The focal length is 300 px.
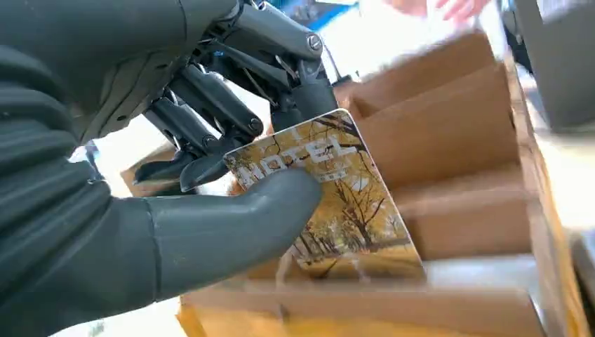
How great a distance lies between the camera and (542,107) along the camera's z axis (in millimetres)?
330

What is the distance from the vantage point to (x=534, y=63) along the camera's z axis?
304 mm

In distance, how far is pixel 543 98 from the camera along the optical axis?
1.054 ft

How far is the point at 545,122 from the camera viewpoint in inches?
13.32

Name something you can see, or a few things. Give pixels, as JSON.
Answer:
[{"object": "hotel card", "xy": [351, 210]}]
